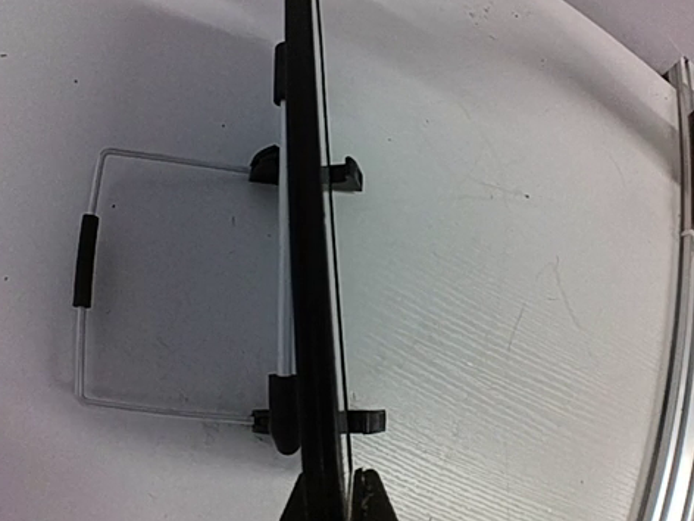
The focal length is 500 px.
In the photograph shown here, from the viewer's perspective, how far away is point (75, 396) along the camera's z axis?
9.59 inches

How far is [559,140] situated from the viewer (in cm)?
42.5

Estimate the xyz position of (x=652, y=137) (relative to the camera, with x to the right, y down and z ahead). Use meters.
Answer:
(0.345, -0.134, 0.481)

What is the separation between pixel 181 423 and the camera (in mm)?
257

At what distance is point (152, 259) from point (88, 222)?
0.151 ft

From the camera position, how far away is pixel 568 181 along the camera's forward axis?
40.9cm

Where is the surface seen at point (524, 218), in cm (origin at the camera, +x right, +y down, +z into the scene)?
(14.0, -3.2, 37.7)

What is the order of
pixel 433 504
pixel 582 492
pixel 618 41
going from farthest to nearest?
pixel 618 41
pixel 582 492
pixel 433 504

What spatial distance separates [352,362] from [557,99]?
336 millimetres

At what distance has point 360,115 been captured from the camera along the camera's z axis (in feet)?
1.198

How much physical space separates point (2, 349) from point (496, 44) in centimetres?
48.4

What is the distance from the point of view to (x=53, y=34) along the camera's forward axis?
12.37 inches

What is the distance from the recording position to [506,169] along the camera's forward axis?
0.390 m

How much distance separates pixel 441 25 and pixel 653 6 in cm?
33.1

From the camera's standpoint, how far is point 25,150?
27.9 centimetres

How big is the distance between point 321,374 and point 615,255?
0.402 meters

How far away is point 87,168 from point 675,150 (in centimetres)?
59.3

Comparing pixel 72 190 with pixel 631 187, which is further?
pixel 631 187

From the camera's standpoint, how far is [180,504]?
0.790 feet

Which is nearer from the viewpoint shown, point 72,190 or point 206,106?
point 72,190

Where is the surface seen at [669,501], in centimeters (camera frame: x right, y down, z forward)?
(25.8, 19.7, 31.4)

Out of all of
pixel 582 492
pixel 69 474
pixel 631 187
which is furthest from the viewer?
pixel 631 187
